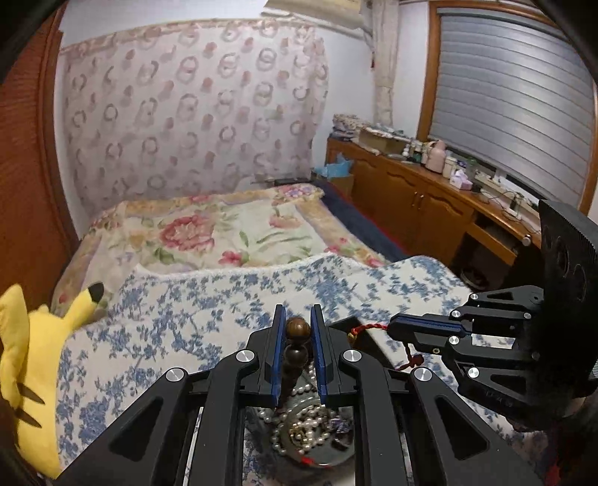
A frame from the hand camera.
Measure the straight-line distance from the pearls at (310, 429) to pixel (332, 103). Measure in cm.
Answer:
approx. 232.9cm
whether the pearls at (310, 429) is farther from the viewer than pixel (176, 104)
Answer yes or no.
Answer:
no
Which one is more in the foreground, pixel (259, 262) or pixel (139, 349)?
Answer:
pixel (139, 349)
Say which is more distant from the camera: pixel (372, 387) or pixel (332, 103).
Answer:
pixel (332, 103)
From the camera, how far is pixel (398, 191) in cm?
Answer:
approx. 145.9cm
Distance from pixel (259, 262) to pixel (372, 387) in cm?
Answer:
approx. 76.2cm
